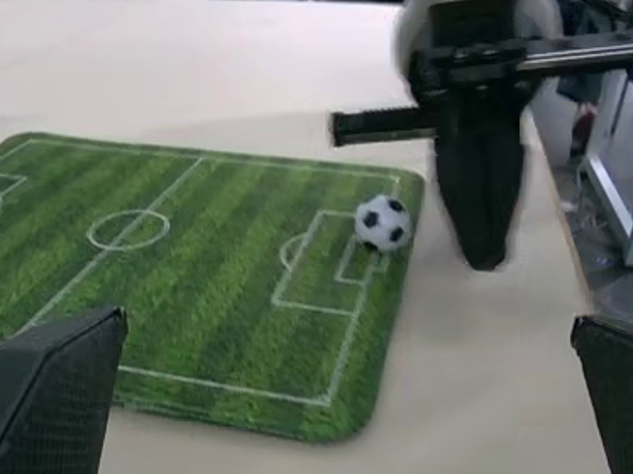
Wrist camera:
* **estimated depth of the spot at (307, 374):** 20 cm
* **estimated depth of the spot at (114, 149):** 38 cm
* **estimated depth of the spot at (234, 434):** 18 cm
